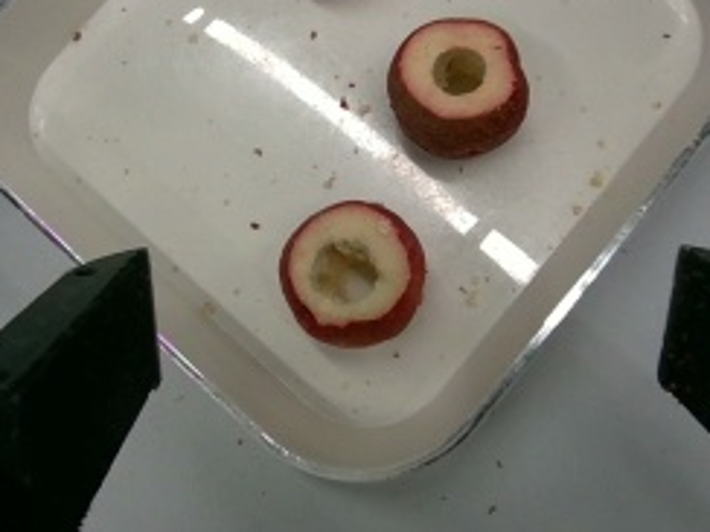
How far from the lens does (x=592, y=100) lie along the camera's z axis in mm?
146

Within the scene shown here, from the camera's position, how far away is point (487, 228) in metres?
0.14

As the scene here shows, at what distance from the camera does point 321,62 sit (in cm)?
15.6

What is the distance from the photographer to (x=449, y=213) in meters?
0.15

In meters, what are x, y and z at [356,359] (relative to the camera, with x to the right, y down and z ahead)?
(0.000, 0.021, 0.145)

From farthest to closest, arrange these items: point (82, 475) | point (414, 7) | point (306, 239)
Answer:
point (414, 7) → point (306, 239) → point (82, 475)

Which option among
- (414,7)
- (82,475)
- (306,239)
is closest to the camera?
(82,475)

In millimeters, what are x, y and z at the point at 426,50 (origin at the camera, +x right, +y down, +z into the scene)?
(15, -46, 133)

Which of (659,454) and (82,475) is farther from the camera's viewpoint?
(659,454)

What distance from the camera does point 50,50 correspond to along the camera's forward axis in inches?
6.54

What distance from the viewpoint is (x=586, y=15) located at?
0.15 metres

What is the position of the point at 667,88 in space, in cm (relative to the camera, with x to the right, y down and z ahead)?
(7.2, -4.1, 14.4)

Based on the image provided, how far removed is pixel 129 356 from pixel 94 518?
0.279ft

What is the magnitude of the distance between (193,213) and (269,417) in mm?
54

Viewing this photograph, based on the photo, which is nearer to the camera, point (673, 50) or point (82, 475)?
point (82, 475)

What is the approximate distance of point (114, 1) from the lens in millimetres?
168

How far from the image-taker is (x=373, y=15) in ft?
0.51

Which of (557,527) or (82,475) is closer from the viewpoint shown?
(82,475)

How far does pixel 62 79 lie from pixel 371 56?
8.4 centimetres

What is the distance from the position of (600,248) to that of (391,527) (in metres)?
0.07

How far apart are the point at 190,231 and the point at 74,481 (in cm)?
8.9

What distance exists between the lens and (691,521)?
134 mm

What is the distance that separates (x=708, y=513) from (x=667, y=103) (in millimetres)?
89
